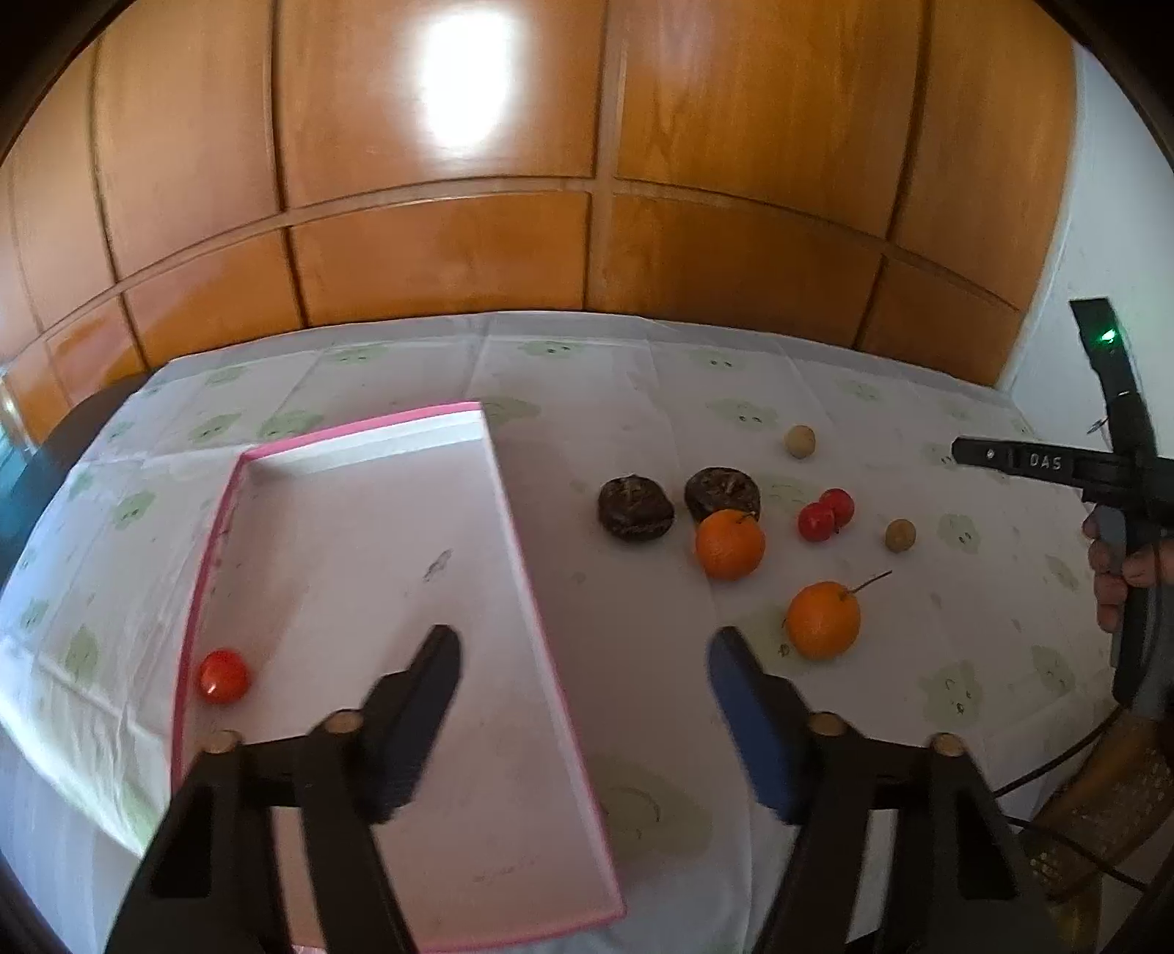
Reading this photo right to left, which comes first, the small red tomato near [221, 680] or the dark brown wrinkled fruit near [637, 511]? the dark brown wrinkled fruit
If the small red tomato near [221, 680] were stacked directly on top of the dark brown wrinkled fruit near [637, 511], which way would the small red tomato near [221, 680] have to shift sideways in the image: right or left? right
